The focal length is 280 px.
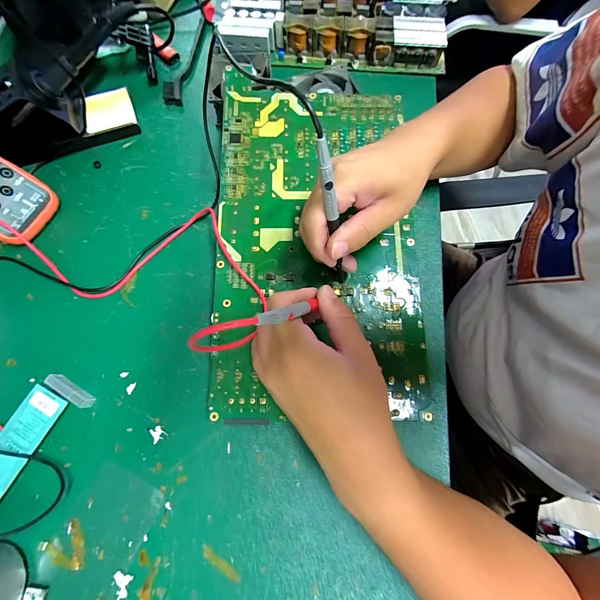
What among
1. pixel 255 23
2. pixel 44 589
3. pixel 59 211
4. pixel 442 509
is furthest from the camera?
pixel 255 23

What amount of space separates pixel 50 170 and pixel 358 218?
0.40m

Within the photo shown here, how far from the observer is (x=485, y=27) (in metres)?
0.69

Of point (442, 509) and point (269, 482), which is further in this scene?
point (269, 482)

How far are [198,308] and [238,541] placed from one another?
21.6 centimetres

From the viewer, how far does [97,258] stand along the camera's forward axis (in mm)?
323

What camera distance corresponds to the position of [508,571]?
0.587 feet

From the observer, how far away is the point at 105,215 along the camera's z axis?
1.107 feet

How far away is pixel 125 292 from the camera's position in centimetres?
30.9

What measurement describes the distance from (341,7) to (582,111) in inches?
14.27

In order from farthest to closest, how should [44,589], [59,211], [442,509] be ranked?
[59,211]
[44,589]
[442,509]

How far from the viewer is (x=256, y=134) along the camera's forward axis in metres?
0.30

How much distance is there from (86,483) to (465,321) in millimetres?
455

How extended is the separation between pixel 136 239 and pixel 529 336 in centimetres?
44.1

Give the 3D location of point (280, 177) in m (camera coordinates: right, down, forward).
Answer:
(-0.021, -0.128, 0.294)

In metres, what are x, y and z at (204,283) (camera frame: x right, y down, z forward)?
(-0.106, -0.019, 0.314)

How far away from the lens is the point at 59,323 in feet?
0.99

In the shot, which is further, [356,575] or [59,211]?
[59,211]

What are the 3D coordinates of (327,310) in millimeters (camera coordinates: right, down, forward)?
(20, 8, 207)

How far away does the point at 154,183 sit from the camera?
35.2 cm

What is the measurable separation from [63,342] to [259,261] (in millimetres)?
222

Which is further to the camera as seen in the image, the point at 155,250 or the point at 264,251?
the point at 155,250

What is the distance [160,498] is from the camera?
0.25 metres
